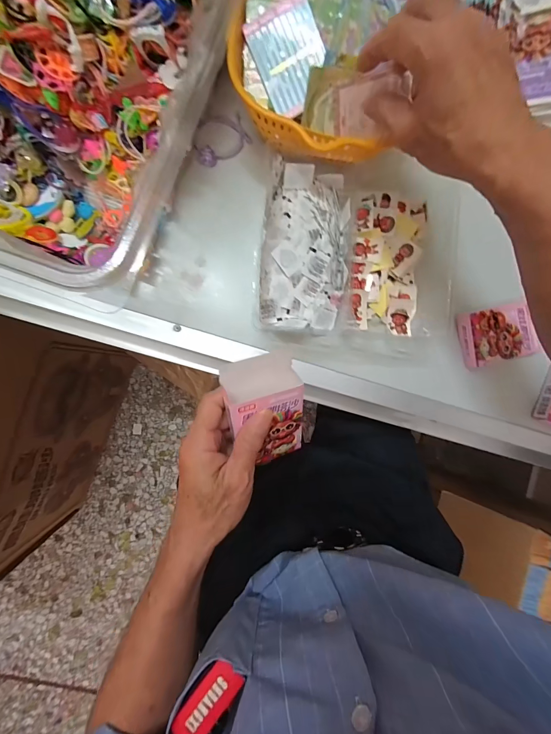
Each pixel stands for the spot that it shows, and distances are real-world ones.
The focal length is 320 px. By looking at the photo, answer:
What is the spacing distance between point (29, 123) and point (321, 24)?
0.292 metres

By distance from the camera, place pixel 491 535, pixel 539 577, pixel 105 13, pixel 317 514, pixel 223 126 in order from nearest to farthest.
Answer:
pixel 105 13 < pixel 223 126 < pixel 317 514 < pixel 491 535 < pixel 539 577

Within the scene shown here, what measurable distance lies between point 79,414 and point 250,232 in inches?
24.30

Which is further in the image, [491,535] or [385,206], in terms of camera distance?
[491,535]

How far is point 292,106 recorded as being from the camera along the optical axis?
0.313 metres

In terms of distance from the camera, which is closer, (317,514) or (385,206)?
(385,206)

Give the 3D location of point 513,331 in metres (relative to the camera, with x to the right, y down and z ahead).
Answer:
(0.287, -0.043, 0.380)

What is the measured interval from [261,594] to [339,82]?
50.1 cm

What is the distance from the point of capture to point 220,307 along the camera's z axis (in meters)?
0.369

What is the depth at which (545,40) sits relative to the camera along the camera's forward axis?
0.376 metres

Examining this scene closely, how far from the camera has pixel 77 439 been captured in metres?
0.753

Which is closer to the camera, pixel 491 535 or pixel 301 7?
pixel 301 7

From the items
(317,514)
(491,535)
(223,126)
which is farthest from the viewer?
(491,535)

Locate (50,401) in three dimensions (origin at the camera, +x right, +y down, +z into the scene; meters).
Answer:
(-0.426, 0.066, 0.596)

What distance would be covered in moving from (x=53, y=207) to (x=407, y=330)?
1.344ft

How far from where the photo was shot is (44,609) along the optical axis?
953 mm

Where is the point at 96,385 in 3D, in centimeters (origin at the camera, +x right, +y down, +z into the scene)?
(-43.3, 4.4, 76.0)

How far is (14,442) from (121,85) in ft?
1.794

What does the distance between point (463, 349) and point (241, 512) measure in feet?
1.067

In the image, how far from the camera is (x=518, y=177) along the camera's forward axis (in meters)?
0.213

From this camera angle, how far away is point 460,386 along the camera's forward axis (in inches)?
16.01

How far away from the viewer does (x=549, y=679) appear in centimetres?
16.7

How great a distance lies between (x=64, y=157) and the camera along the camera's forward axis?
323mm
